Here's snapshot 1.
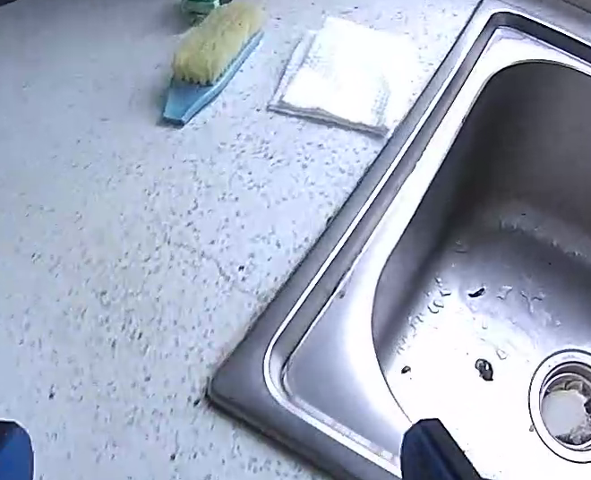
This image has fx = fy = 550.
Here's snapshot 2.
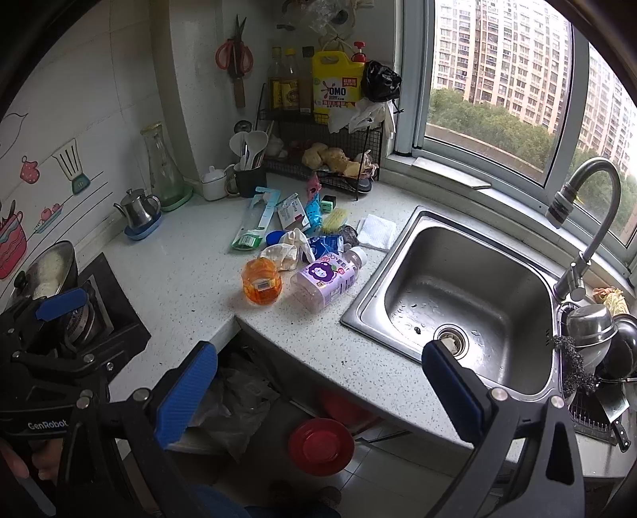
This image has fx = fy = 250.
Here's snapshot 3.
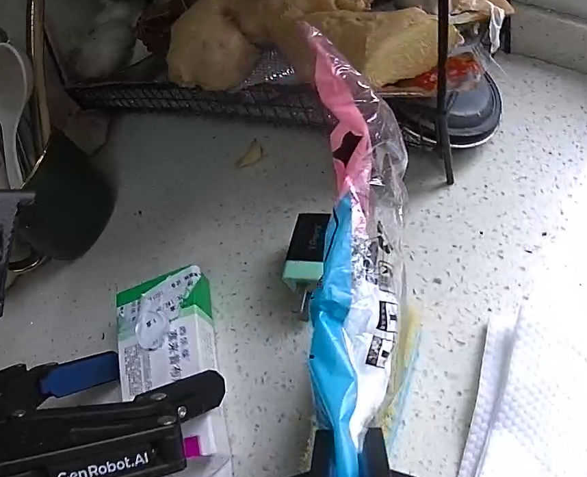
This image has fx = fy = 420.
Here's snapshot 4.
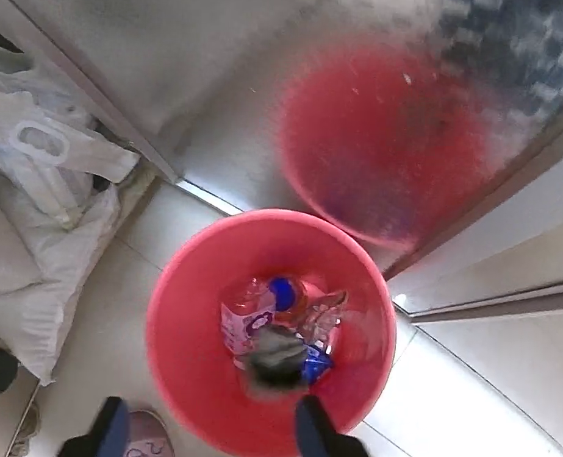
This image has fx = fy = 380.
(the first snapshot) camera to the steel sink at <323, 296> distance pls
25.6 cm
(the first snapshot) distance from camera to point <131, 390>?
22.5 cm
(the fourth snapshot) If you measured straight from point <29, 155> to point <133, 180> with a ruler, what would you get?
14.4 cm
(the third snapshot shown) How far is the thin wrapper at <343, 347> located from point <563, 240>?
15.5 cm
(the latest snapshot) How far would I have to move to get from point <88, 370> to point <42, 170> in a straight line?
31.9 cm
